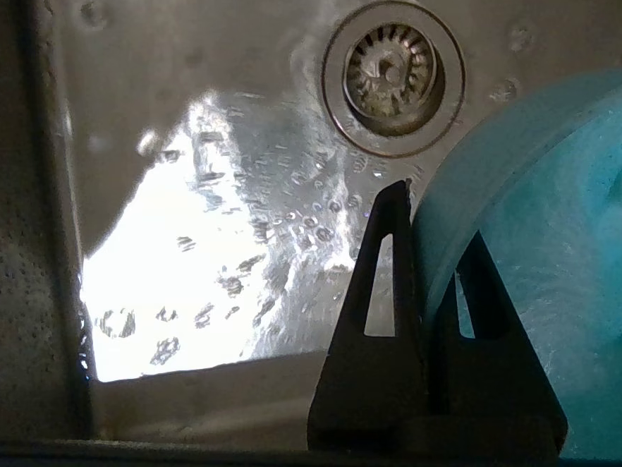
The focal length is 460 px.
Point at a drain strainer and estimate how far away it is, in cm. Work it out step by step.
Position in the image: (394, 74)
Edges: (393, 2), (393, 156)
Apparent span = 156 - 2 = 154 px
Physical span ≈ 11.3 cm
Distance = focal length · physical span / apparent span = 460 · 11.3 / 154 = 33.8 cm
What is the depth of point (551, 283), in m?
0.159
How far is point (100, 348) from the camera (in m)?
0.319
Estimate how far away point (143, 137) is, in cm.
30.2
